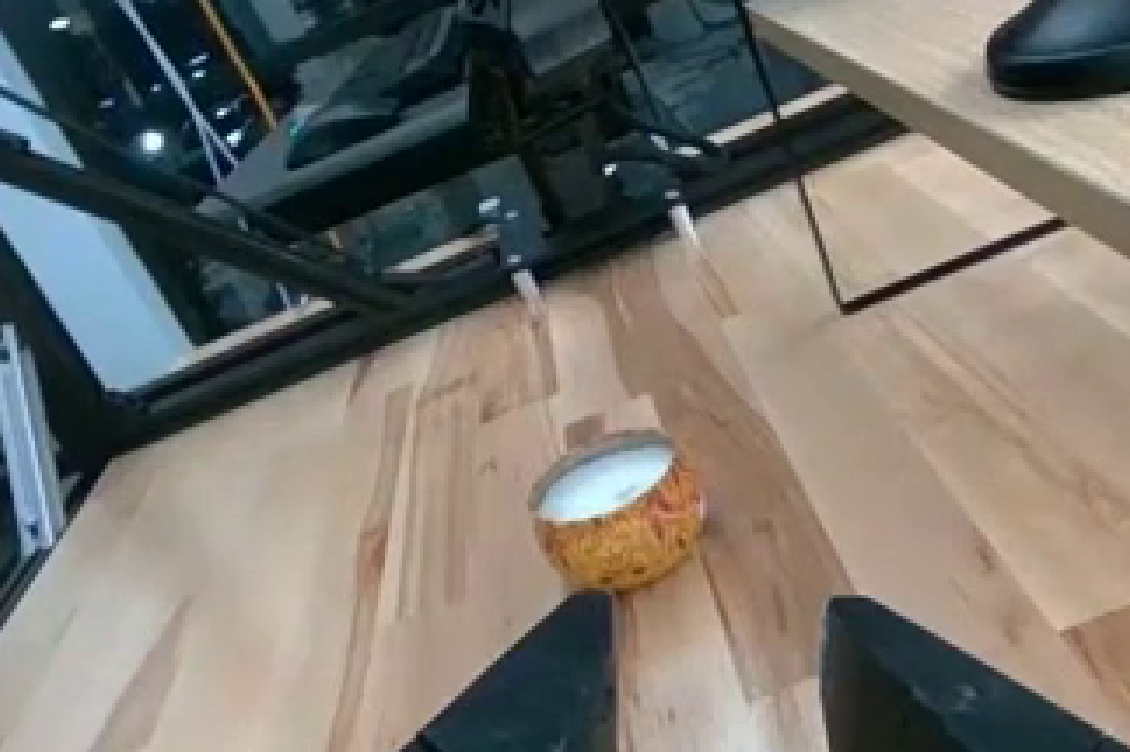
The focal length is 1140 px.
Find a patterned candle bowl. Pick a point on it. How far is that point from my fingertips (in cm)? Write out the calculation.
Where the fingertips would meet: pixel (743, 639), depth ≈ 10.9 cm
Patterned candle bowl: pixel (620, 491), depth ≈ 39.8 cm
Forward = object depth − fingertip depth = 39.8 − 10.9 = 28.9 cm
Right of the fingertips ≈ -1.5 cm
Down from the fingertips ≈ -0.3 cm
Distance = √(forward² + right² + down²) = √(28.9² + (-1.5)² + (-0.3)²) = 28.9 cm
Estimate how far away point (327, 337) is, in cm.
77.6
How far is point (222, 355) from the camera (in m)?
0.83
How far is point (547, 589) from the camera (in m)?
0.43
